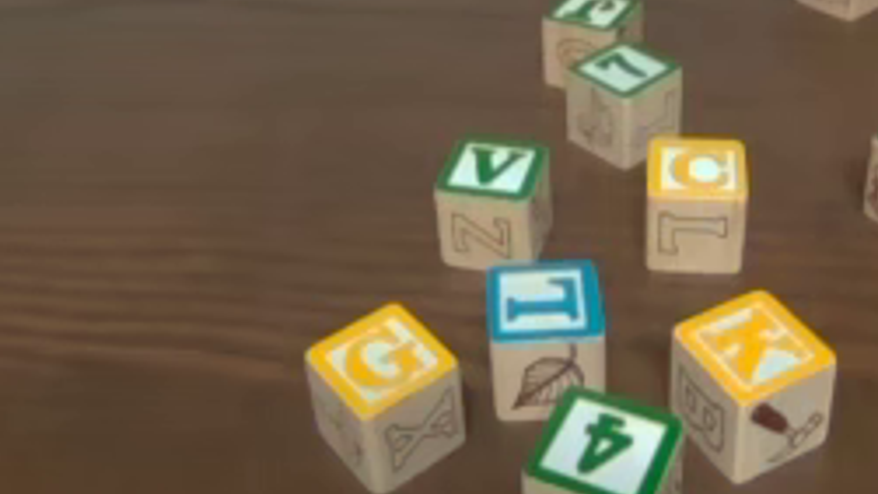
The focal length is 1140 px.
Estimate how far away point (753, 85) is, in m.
0.439
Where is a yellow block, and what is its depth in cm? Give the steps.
Pixel: (753, 345)
Edge pixels: (717, 306), (794, 383)
Apparent size = √((794 - 717)² + (383 - 306)²) = 109 px
True size ≈ 2.8 cm
Depth = focal length · true size / apparent size = 1140 · 2.8 / 109 = 29.3 cm
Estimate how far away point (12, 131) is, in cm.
45.7
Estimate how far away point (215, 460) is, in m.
0.306
